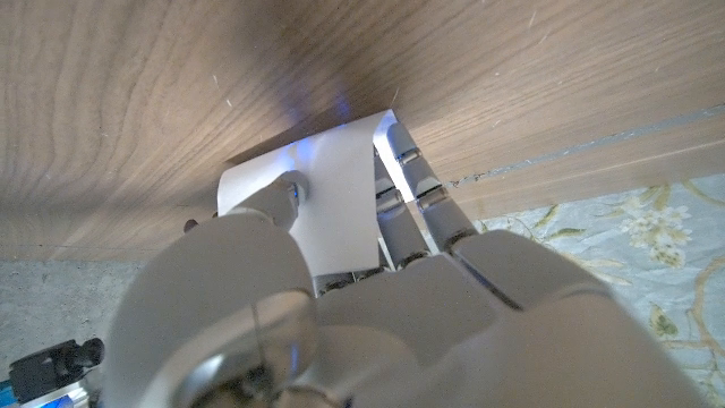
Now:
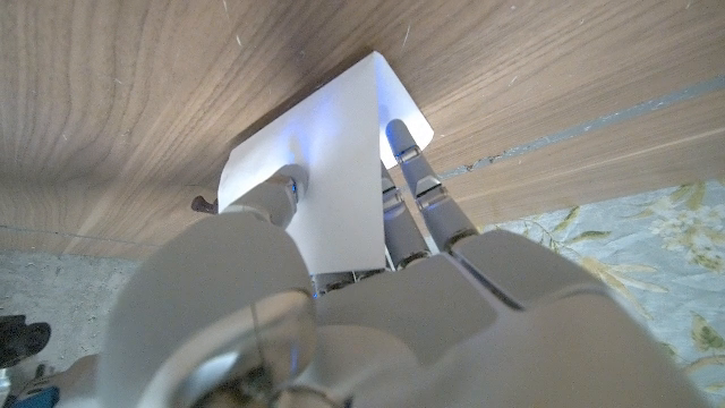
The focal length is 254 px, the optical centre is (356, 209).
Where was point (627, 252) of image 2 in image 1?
[599, 252]
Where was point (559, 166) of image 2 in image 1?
[540, 178]
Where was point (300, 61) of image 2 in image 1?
[291, 115]
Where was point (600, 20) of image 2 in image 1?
[577, 81]
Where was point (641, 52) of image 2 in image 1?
[614, 101]
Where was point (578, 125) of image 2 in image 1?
[557, 150]
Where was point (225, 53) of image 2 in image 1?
[215, 112]
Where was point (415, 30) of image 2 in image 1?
[403, 91]
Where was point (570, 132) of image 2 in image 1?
[550, 155]
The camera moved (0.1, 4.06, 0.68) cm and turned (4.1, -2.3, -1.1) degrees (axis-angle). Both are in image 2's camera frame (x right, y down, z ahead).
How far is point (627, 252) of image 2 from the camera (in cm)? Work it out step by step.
Same point in image 1: (599, 252)
Lens distortion: small
Without the rotation = (599, 252) rotated by (-4.1, 2.3, 1.1) degrees = (622, 278)
Disparity in y = 278 - 252 = 26 px
Pixels from centre = 278 - 209 = 69 px
Depth = (focal length × move down - pixels from centre × move ahead) / disparity = (254 × 4.06 - 69 × 0.68) / 26 = (1031.24 - 46.92) / 26 = 984.32 / 26 = 37.9 cm
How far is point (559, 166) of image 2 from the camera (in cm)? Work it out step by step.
Same point in image 1: (540, 178)
Lens distortion: small
Without the rotation = (540, 178) rotated by (-4.1, 2.3, 1.1) degrees = (555, 199)
Disparity in y = 199 - 166 = 33 px
Pixels from centre = 199 - 209 = -10 px
Depth = (focal length × move down - pixels from centre × move ahead) / disparity = (254 × 4.06 - (-10) × 0.68) / 33 = (1031.24 - (-6.8)) / 33 = 1038.04 / 33 = 31.5 cm
